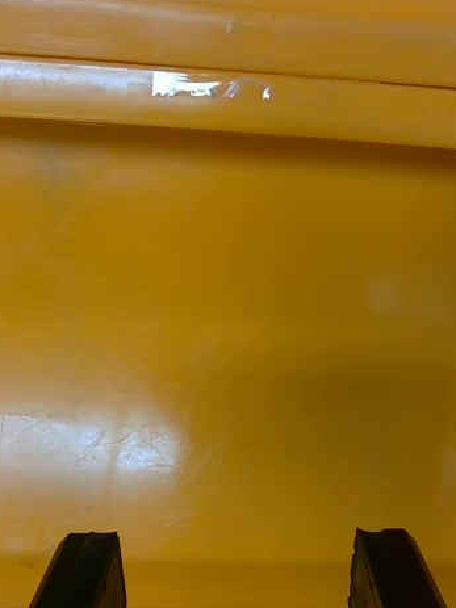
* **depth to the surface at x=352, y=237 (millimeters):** 216
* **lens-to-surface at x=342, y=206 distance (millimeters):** 211
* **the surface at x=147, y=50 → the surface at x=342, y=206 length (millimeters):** 107
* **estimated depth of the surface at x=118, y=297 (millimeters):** 224
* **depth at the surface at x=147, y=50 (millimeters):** 132
